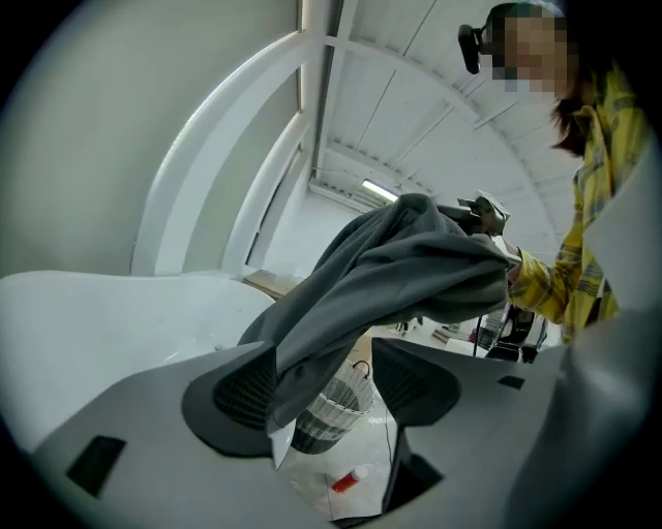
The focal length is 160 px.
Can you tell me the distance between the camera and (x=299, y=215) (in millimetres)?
3638

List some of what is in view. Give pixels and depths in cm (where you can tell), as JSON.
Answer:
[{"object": "small red-and-white bottle", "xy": [349, 480]}, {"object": "strip light", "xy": [379, 190], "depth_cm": 267.5}]

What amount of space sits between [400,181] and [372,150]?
2.295 ft

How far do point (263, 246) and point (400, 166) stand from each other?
8.577ft

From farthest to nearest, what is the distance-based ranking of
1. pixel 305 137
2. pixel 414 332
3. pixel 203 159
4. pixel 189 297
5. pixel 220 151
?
pixel 414 332 > pixel 305 137 > pixel 189 297 > pixel 220 151 > pixel 203 159

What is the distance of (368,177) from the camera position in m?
2.87

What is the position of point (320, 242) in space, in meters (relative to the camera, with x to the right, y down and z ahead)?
(-0.171, -0.542, 3.752)

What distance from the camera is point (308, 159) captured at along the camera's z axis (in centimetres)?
240.9

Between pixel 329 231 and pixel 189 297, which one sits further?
pixel 329 231

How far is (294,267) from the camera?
143.70 inches

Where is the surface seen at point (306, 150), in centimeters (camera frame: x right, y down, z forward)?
(-34.7, -194.5, 229.6)

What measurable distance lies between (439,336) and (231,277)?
17.443 feet

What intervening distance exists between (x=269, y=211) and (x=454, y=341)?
319.9 centimetres

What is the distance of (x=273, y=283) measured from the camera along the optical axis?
1374 mm

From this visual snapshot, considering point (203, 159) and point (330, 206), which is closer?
point (203, 159)

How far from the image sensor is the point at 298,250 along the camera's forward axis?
3.66 metres

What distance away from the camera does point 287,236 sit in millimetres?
3476

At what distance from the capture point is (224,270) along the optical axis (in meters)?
1.43
